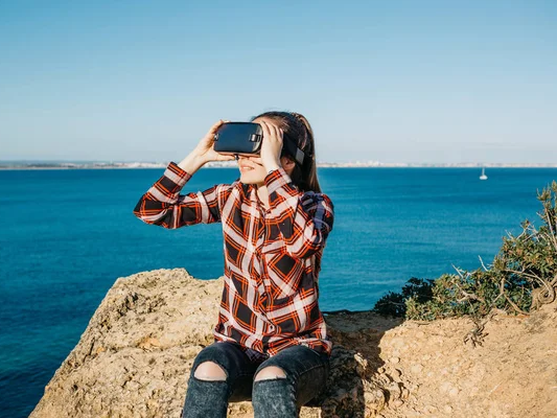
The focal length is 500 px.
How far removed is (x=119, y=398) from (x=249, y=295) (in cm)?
156

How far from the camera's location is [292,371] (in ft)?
8.47

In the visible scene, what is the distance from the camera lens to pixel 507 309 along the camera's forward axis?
5023mm

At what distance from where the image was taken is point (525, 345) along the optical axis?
4271 mm

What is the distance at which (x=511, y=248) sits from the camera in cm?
551

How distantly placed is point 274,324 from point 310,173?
3.21 ft

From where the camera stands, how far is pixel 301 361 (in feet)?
8.83

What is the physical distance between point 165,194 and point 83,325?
16.6 m

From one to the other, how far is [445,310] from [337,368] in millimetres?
2036

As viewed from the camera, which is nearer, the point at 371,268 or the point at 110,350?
the point at 110,350

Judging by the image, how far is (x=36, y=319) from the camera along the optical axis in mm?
18657

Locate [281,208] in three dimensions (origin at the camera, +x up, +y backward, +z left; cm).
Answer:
(0, -275, -2)

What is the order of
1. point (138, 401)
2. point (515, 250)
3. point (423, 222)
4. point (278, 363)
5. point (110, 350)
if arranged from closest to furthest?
point (278, 363) → point (138, 401) → point (110, 350) → point (515, 250) → point (423, 222)

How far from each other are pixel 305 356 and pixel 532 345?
8.14 ft

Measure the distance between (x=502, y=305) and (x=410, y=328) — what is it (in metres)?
1.07

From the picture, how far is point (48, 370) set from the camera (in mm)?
13926

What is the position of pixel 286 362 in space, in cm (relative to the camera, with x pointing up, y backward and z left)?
(-79, -261, -4)

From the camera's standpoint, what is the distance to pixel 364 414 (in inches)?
142

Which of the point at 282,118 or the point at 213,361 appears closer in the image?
the point at 213,361

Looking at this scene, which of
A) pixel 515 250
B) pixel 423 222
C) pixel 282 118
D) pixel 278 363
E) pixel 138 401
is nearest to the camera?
pixel 278 363

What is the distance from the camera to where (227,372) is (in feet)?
8.58

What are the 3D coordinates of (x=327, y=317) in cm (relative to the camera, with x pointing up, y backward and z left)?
(-118, -553, -54)
